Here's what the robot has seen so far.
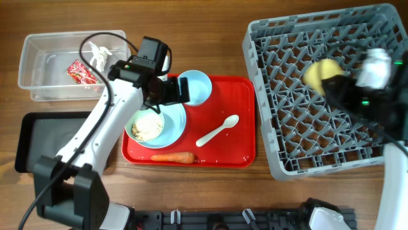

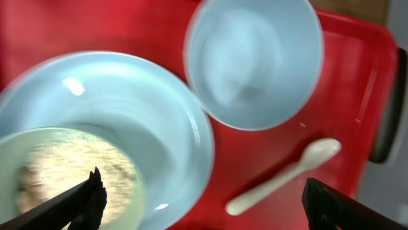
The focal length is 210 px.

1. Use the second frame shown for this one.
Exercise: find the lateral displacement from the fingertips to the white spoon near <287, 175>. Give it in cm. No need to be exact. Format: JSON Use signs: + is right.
{"right_cm": 10}
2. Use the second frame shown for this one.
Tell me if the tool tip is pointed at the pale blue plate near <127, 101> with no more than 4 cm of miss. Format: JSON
{"answer": false}
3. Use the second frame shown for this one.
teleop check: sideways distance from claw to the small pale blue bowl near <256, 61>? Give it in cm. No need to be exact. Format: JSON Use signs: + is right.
{"right_cm": 5}
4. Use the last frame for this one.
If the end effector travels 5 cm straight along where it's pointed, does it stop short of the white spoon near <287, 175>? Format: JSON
{"answer": true}
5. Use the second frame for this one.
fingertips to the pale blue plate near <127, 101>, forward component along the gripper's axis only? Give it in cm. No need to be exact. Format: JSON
{"answer_cm": 11}
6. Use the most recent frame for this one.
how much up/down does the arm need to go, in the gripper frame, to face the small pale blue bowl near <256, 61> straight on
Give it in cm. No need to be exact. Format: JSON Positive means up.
{"up_cm": 3}
